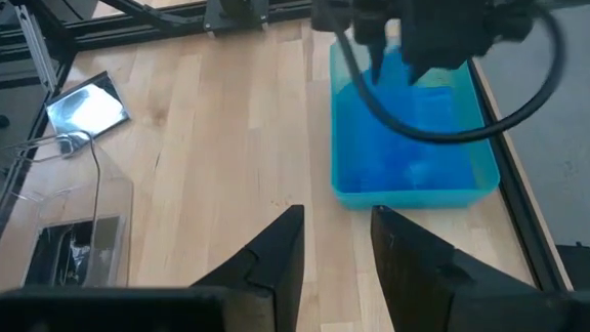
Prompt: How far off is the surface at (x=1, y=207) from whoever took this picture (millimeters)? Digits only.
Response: 517

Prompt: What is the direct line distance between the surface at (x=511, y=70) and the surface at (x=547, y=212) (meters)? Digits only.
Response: 0.699

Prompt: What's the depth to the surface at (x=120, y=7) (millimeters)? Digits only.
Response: 605

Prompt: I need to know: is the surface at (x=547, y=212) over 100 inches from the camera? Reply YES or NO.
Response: NO

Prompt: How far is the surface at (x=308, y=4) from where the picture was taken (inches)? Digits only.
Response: 24.6

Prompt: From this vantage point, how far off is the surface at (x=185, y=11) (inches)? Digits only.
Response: 26.3

